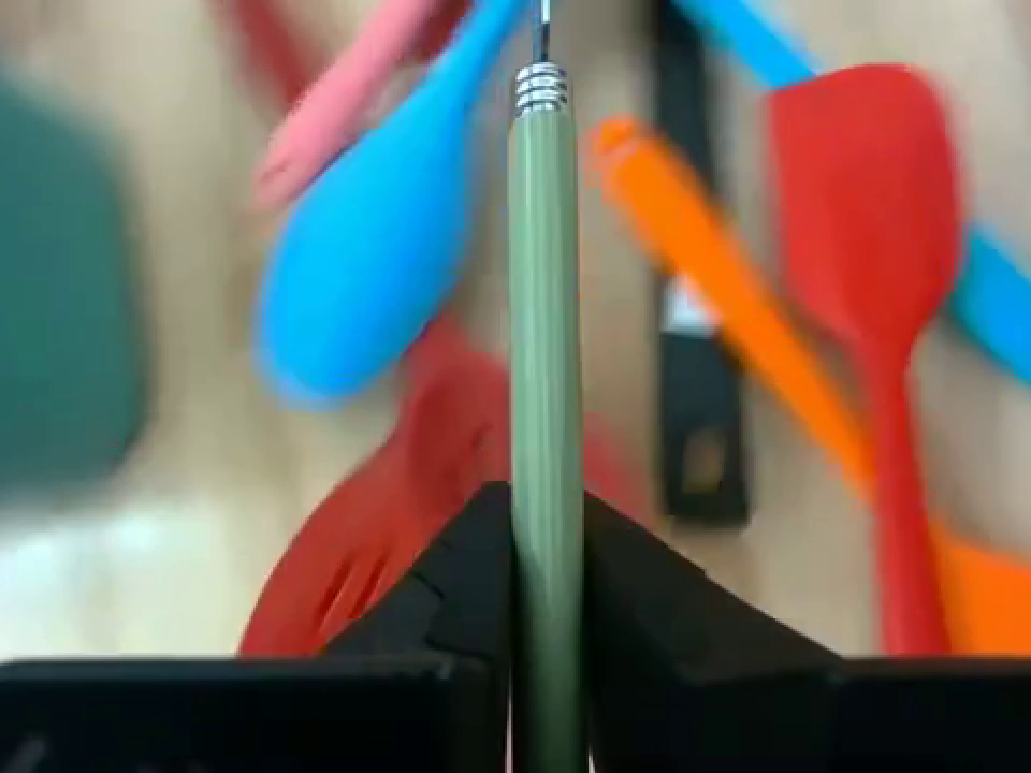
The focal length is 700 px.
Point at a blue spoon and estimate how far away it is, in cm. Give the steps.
Position in the image: (361, 278)
Edges: (334, 163), (466, 229)
Size in pixels = sqrt((466 - 334)^2 + (229 - 163)^2) = 148 px
Physical size ≈ 4.3 cm
Depth = focal length * physical size / size in pixels = 700 * 4.3 / 148 = 20.3 cm
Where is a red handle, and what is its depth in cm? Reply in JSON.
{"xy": [905, 561], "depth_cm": 17.0}
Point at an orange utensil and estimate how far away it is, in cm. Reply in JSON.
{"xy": [1019, 613], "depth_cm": 17.0}
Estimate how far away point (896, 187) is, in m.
0.164
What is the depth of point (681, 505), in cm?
19.5
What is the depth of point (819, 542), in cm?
19.2
